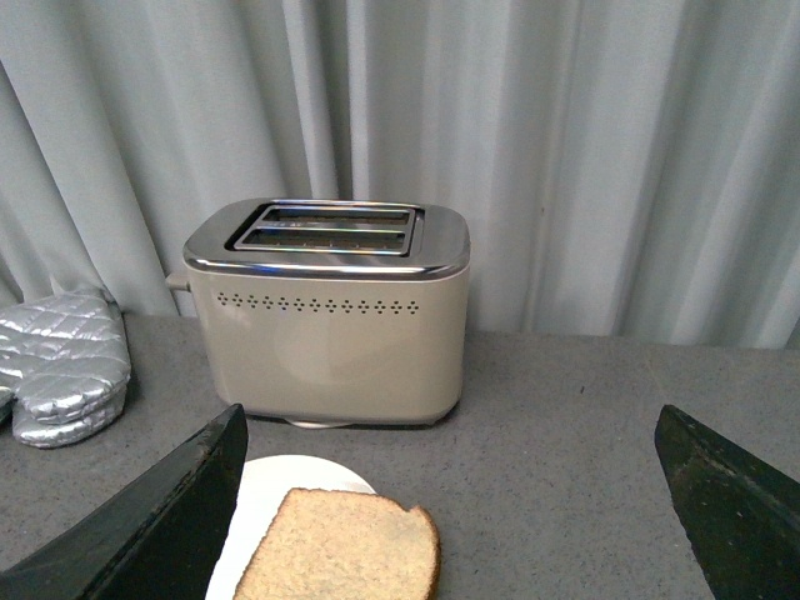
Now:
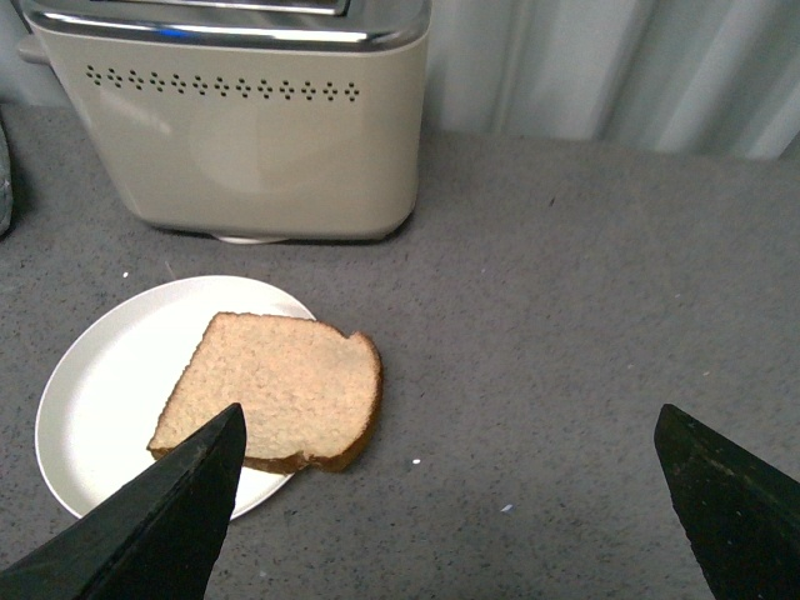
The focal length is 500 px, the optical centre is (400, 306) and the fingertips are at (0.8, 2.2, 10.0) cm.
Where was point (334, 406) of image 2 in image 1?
[397, 576]
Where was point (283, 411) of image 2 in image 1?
[350, 581]
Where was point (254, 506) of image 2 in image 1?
out of view
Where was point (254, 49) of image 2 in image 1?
[340, 279]
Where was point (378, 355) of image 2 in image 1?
[435, 528]
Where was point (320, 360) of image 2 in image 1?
[383, 532]
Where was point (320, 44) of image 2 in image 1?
[389, 275]
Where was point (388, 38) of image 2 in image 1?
[440, 270]
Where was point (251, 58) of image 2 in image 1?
[338, 285]
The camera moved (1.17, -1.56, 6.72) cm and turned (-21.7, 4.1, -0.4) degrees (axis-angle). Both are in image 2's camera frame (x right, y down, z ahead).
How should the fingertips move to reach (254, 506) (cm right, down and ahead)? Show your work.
In image 1: out of view, so can't triangulate
Estimated depth ≈ 27.9 cm
Right of the camera = (x - centre x) · depth / focal length = (254 - 400) · 27.9 / 500 = -8.1 cm
Down from the camera = (y - centre y) · depth / focal length = (506 - 306) · 27.9 / 500 = 11.2 cm
Offset = (right, down, depth) - fingertips = (-8.1, 11.2, 27.9) - (0.8, 2.2, 10.0) = (-8.9, 9.0, 17.9) cm
Between the fingers? no
